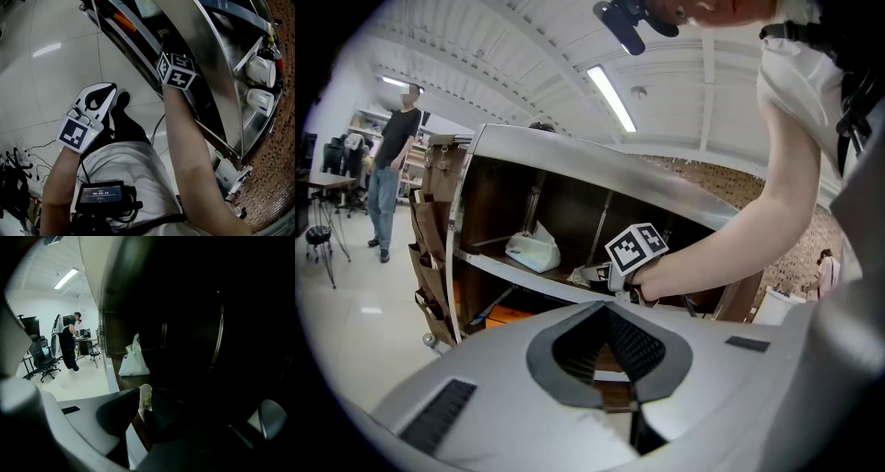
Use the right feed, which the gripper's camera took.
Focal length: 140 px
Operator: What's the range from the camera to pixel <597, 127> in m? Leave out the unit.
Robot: 2.45
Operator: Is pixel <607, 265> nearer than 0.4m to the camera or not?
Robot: Yep
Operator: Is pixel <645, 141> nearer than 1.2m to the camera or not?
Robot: Nope
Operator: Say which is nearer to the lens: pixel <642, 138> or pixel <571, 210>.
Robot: pixel <571, 210>
